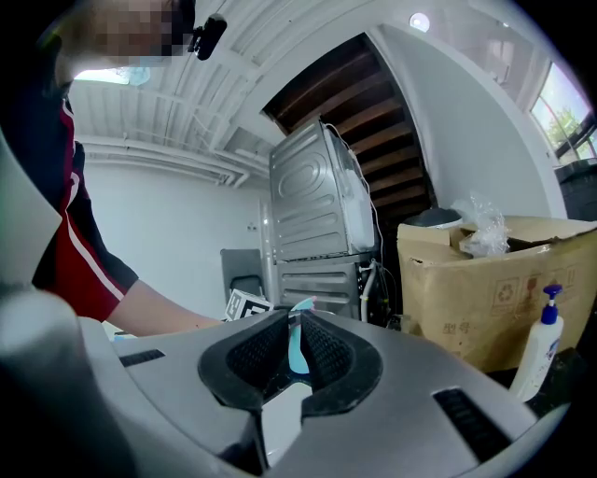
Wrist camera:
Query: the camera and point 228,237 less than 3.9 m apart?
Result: Yep.
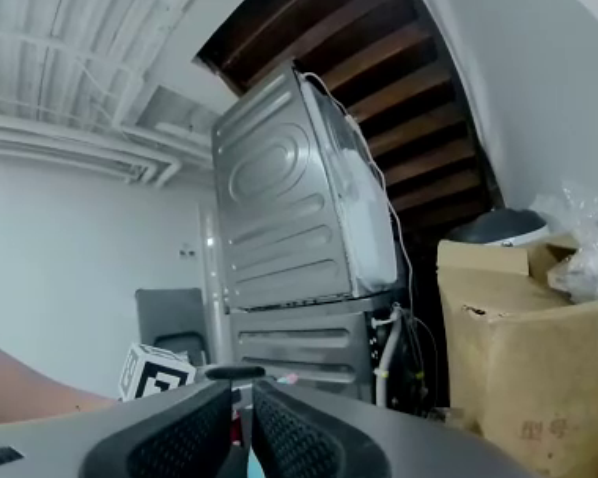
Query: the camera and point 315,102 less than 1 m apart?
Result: Yep.
